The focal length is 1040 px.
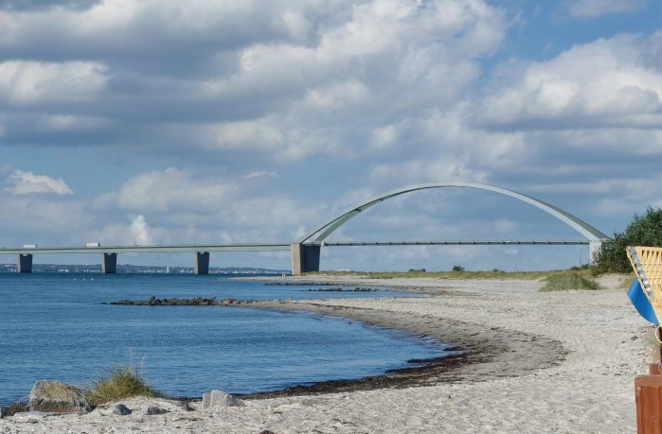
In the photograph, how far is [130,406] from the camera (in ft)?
53.7

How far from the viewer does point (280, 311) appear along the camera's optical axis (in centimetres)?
6590

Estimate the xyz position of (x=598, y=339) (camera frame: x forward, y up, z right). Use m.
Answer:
(30.25, -3.55, 7.70)

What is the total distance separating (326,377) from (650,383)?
18.5m

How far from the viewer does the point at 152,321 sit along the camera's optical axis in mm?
57735

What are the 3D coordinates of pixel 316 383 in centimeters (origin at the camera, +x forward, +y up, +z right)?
(2373, -379, -33)

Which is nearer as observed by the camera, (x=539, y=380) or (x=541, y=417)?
(x=541, y=417)

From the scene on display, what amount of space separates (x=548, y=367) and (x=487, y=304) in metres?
34.4

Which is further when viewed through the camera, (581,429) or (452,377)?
(452,377)

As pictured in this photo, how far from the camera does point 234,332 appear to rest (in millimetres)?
44991

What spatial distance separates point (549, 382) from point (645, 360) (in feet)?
11.3

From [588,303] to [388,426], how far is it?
3994 centimetres

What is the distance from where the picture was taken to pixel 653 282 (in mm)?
7251

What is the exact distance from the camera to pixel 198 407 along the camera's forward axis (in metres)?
16.3

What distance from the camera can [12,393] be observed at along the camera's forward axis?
22.9 metres

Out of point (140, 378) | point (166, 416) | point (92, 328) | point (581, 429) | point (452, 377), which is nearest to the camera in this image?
point (581, 429)

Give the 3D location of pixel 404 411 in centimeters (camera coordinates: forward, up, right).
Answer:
(1461, -272, 103)

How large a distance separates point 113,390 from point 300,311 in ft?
154

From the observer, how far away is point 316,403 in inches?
647

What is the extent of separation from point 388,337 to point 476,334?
12.4 feet

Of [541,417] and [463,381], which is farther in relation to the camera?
[463,381]

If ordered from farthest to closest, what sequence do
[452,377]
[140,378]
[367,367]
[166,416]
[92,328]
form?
[92,328] > [367,367] > [452,377] > [140,378] > [166,416]

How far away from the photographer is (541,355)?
2719cm
